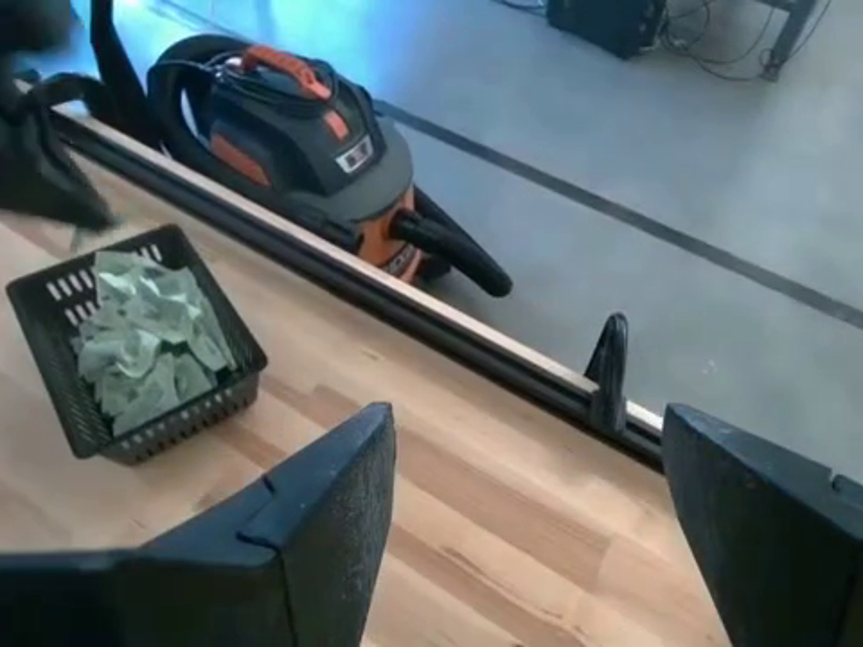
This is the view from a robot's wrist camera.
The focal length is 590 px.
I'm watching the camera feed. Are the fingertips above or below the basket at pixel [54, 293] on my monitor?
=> In the 2D image, the fingertips are below the basket at pixel [54, 293].
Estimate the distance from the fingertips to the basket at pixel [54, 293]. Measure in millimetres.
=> Around 419 millimetres, I'd say.
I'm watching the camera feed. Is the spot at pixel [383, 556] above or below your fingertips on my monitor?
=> The spot at pixel [383, 556] appears below the fingertips in the shot.
